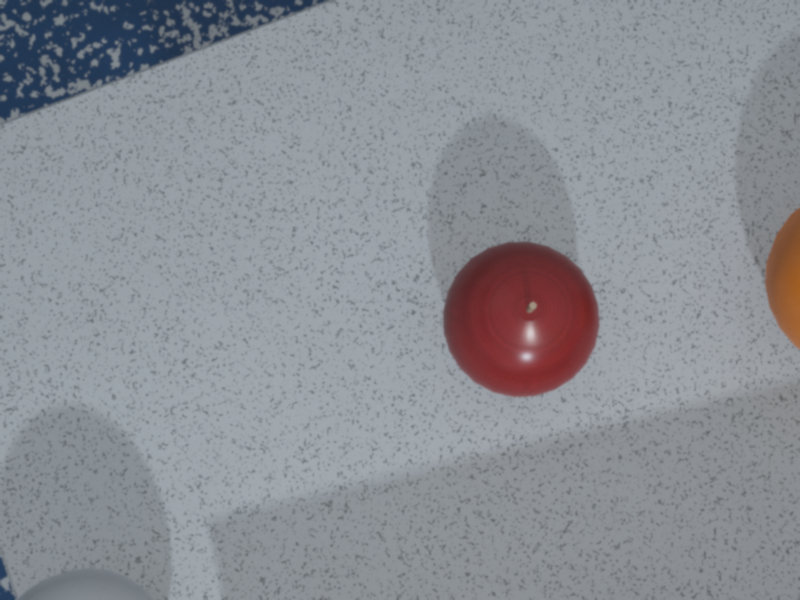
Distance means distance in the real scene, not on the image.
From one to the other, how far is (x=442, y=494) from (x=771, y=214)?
185 mm

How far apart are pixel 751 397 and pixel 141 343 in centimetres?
25.8

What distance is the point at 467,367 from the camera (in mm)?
382

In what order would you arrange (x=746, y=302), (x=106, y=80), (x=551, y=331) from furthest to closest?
1. (x=106, y=80)
2. (x=746, y=302)
3. (x=551, y=331)

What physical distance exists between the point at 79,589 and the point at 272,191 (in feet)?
0.585

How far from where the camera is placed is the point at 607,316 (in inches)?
16.59

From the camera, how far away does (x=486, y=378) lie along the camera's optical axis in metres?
0.378

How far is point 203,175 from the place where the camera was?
1.414 ft

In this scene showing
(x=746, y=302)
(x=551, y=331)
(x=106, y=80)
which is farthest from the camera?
(x=106, y=80)

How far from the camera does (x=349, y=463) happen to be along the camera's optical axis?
0.413 m

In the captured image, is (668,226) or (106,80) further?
(106,80)

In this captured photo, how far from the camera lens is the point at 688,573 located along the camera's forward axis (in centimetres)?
40.6

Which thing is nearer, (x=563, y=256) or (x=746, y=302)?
(x=563, y=256)

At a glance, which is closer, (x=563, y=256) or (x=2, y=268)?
(x=563, y=256)

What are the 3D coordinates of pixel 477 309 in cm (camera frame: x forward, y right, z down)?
(37.0, 2.9, 0.4)

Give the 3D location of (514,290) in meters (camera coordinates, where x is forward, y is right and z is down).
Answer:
(0.367, 0.042, -0.004)

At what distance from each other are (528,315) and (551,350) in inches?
0.62

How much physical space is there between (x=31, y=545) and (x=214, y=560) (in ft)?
0.248

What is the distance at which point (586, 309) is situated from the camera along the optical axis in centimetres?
37.3

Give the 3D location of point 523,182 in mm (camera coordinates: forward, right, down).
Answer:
(430, 54, -51)

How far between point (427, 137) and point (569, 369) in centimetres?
12.5

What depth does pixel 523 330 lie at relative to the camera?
364 millimetres

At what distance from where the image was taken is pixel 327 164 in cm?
43.1
